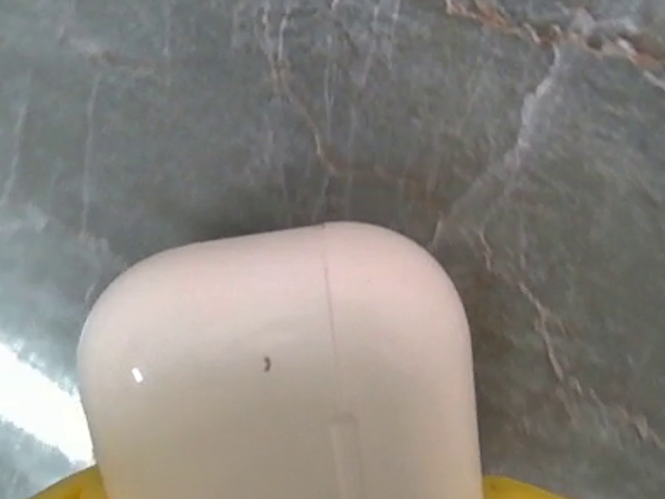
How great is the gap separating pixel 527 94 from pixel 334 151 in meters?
0.03

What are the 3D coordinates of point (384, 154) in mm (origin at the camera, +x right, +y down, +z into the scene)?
(7, -13, 93)

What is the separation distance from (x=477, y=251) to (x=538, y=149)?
0.02 metres

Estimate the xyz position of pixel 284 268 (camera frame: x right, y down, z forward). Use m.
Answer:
(-0.005, 0.002, 0.073)

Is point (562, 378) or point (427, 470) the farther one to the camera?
point (562, 378)

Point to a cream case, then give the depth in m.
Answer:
[275,416], 0.072 m

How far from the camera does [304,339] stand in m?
0.07

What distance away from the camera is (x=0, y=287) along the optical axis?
94 mm

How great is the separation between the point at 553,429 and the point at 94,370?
2.72 inches

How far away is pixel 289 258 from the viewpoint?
0.07m

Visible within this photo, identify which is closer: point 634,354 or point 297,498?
point 297,498

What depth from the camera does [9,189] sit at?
3.59 inches

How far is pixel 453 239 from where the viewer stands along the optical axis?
0.10 m

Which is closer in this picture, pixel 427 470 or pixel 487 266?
pixel 427 470

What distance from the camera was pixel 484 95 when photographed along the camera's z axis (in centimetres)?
9.2

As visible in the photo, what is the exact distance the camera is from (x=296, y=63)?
0.09m

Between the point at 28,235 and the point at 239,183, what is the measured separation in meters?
0.03

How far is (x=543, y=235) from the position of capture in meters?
0.10
